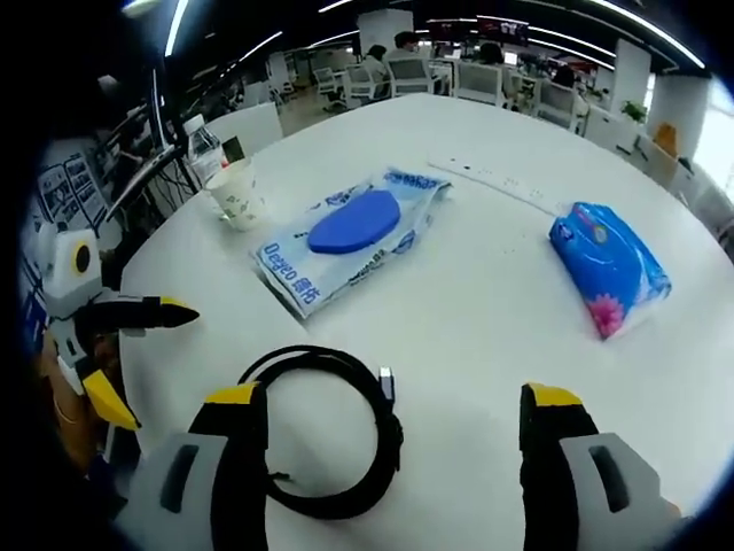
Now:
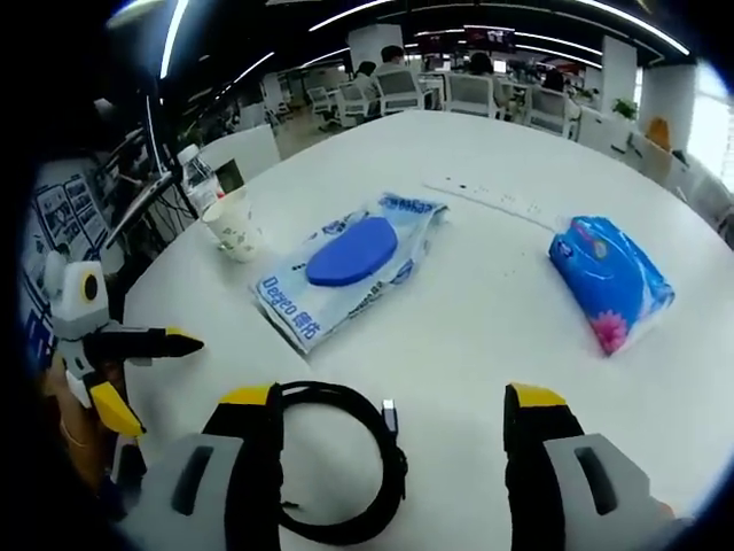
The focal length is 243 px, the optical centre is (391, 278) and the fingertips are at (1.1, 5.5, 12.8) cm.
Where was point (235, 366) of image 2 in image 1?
[231, 336]
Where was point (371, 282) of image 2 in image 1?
[372, 251]
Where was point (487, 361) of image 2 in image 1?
[486, 339]
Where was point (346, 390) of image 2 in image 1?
[344, 356]
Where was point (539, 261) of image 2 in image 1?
[540, 243]
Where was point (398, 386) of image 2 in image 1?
[395, 356]
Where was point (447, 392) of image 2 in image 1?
[445, 363]
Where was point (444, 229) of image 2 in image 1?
[447, 205]
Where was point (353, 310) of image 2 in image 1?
[354, 277]
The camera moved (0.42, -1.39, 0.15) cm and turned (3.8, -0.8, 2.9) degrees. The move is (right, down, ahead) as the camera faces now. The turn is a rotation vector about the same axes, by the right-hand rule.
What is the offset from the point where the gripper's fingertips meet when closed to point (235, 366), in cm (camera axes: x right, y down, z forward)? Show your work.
Same point in image 1: (231, 336)
Lens distortion: too large to triangulate
Estimated depth ≈ 19.6 cm
Right of the camera ≈ -15.7 cm
Down from the camera ≈ 8.9 cm
From the fingertips = (right, down, depth) - fingertips = (-15.7, 8.9, 19.6) - (1.1, 5.5, 12.8) = (-16.8, 3.4, 6.8) cm
Between the fingers? no
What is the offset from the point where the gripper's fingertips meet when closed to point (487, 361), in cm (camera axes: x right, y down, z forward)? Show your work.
Same point in image 1: (486, 339)
Lens distortion: too large to triangulate
Estimated depth ≈ 17.9 cm
Right of the camera ≈ 7.9 cm
Down from the camera ≈ 6.7 cm
From the fingertips = (right, down, depth) - fingertips = (7.9, 6.7, 17.9) - (1.1, 5.5, 12.8) = (6.8, 1.2, 5.1) cm
Between the fingers? no
